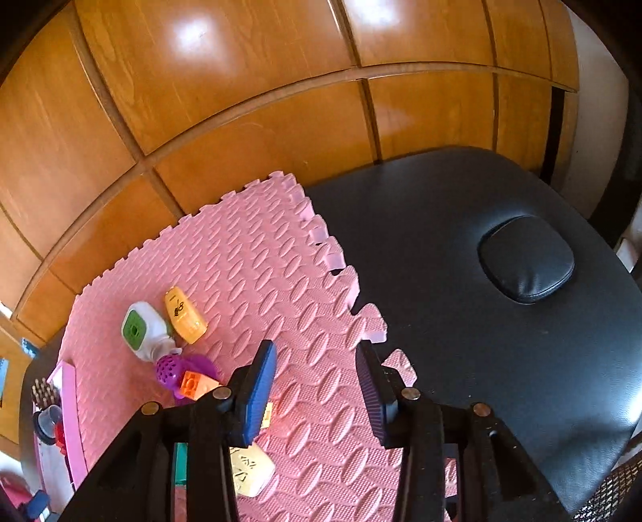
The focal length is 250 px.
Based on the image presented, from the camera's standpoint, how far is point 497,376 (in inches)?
5.91

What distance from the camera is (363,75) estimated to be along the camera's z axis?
0.31 metres

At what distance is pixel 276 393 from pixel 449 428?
0.450 feet

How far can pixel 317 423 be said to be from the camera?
151mm

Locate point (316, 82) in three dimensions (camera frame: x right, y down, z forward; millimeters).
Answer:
(1, -317, 302)

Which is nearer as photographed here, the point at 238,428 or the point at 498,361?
the point at 238,428

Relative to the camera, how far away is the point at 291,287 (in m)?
0.23

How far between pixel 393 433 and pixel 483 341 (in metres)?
0.16

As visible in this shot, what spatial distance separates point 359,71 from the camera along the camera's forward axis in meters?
0.30

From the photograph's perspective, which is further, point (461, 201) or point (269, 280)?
point (461, 201)

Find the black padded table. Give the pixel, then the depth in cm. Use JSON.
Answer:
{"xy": [481, 201], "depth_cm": 27.5}

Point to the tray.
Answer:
(70, 418)

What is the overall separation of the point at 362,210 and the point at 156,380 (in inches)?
12.20

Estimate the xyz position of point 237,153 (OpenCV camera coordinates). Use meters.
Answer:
(-0.129, -0.209, 0.355)

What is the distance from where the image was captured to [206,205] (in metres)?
0.40

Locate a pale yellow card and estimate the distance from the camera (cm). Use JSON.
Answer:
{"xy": [250, 472], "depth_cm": 11.6}

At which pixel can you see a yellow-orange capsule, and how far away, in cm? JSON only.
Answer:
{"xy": [184, 315], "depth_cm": 20.6}

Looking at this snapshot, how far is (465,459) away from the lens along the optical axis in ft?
0.17

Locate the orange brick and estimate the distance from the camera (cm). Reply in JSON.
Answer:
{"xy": [196, 384], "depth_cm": 14.8}

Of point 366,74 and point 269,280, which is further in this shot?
point 366,74

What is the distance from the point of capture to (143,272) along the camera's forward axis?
0.33 metres

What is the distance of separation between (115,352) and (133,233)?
248mm
